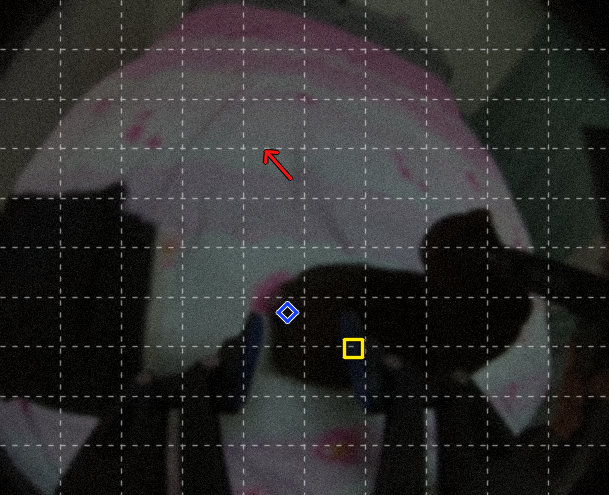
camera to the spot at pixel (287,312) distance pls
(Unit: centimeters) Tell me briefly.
26cm from the camera.
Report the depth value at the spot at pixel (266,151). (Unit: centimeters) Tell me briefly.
Around 37cm.
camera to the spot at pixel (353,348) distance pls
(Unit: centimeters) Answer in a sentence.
It's roughly 8cm from the lens.
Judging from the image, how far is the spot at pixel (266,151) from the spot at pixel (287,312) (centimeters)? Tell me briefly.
roughly 27cm
